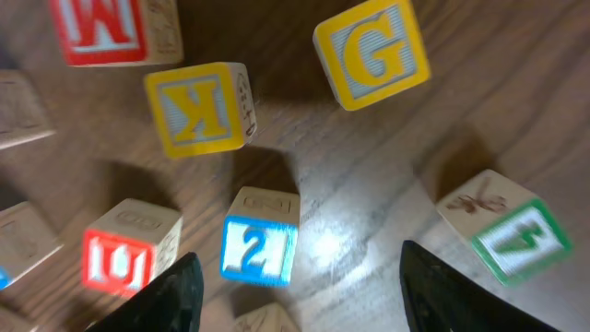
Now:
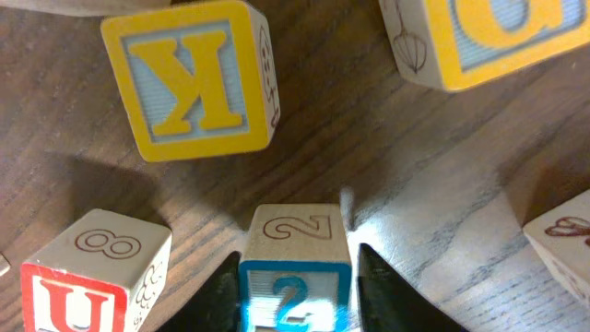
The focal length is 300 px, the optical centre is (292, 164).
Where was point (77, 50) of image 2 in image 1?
[121, 88]
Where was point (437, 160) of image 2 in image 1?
[368, 158]
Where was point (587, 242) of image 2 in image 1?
[467, 210]
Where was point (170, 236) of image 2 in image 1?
[181, 218]
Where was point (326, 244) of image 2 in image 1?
[285, 216]
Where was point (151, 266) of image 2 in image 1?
[167, 237]
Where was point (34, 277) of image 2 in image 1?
[92, 239]
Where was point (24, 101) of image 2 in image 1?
[83, 123]
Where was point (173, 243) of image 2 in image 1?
[184, 224]
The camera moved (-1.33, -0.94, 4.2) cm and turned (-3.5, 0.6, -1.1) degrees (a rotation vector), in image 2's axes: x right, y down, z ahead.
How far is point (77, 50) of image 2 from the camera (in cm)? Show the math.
In image 1: (121, 88)
Lens distortion: small
Without the rotation = (121, 88) rotated by (3.5, -0.6, 1.1) degrees = (115, 64)
Shift in x = 115 - 77 = 38 px
Pixels from centre = 115 - 292 = -177 px
Depth = (focal length · move right - pixels from centre · move ahead) / shift = (300 · (-1.33) - (-177) · 4.2) / 38 = (-399 - (-743.4)) / 38 = 344.4 / 38 = 9.1 cm
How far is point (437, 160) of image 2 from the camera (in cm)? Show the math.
In image 1: (368, 158)
Lens distortion: small
Without the rotation = (368, 158) rotated by (3.5, -0.6, 1.1) degrees = (365, 141)
Shift in x = 365 - 437 = -72 px
Pixels from centre = 365 - 292 = 73 px
Depth = (focal length · move right - pixels from centre · move ahead) / shift = (300 · (-1.33) - 73 · 4.2) / (-72) = (-399 - 306.6) / (-72) = -705.6 / (-72) = 9.8 cm
